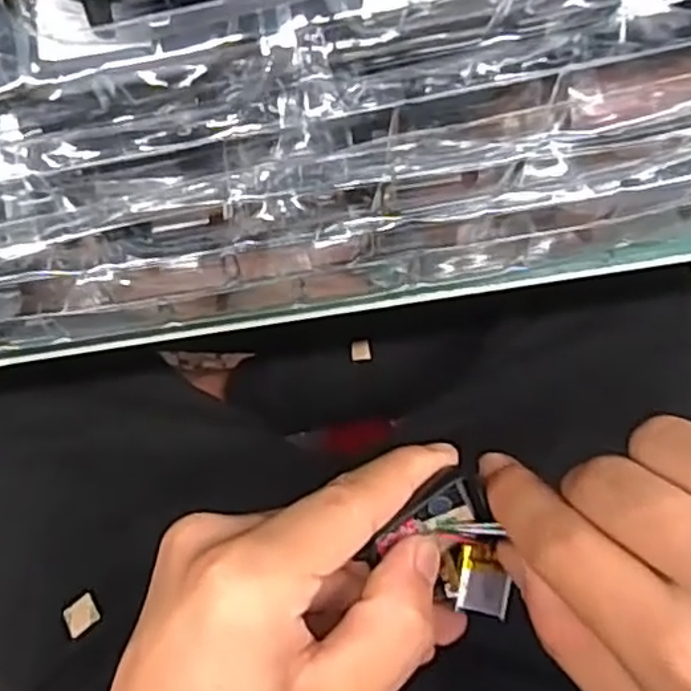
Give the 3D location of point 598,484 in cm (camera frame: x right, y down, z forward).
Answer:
(6.6, 3.5, 23.3)

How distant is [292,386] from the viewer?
647 millimetres

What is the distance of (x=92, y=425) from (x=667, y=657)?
308 mm

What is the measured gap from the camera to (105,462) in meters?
0.420

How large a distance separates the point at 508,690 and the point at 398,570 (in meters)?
0.130

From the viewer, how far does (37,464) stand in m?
0.412

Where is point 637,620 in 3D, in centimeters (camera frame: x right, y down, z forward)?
(6.5, 6.2, 20.7)

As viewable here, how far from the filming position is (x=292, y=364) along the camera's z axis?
674mm

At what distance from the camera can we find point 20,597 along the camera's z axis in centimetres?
40.3

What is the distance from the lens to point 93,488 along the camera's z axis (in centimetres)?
41.8

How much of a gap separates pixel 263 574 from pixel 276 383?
1.473ft

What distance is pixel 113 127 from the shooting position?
0.399 feet

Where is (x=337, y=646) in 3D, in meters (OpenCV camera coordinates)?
(-0.006, 0.082, 0.232)

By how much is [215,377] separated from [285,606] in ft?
1.752

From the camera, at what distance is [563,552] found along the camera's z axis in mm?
228

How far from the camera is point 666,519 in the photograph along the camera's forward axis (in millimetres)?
215
